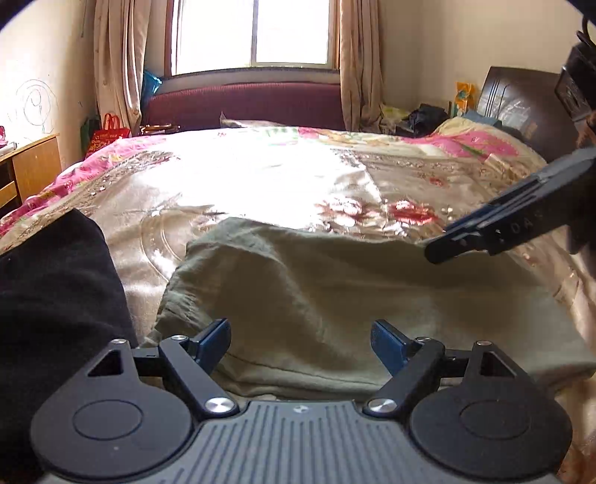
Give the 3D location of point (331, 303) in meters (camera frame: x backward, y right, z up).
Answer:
(-0.198, 0.022, -0.031)

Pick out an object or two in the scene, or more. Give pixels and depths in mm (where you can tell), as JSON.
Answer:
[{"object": "flowered satin bedspread", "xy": [428, 174], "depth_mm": 666}, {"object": "bed", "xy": [261, 174], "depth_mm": 532}, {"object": "olive pants", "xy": [334, 298], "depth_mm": 202}, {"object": "black garment", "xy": [56, 290]}]

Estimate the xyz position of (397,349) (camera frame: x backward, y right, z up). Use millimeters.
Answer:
(-107, 40, -37)

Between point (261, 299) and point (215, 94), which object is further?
point (215, 94)

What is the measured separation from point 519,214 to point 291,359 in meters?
0.157

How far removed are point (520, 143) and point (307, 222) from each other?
1097mm

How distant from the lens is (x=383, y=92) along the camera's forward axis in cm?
194.6

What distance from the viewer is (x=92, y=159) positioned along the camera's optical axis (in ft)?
2.364

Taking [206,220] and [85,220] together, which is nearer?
[85,220]

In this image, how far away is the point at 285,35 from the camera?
178.8 centimetres

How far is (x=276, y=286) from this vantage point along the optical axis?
19.0cm

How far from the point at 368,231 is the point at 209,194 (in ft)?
0.813

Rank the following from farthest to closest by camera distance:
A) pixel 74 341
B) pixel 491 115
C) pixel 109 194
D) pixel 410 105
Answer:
pixel 410 105, pixel 491 115, pixel 109 194, pixel 74 341

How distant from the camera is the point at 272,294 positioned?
0.187 metres

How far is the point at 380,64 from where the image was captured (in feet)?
5.944

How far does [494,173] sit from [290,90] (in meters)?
1.676

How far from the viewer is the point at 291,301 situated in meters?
0.187

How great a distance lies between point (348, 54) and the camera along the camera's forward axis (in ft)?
5.576
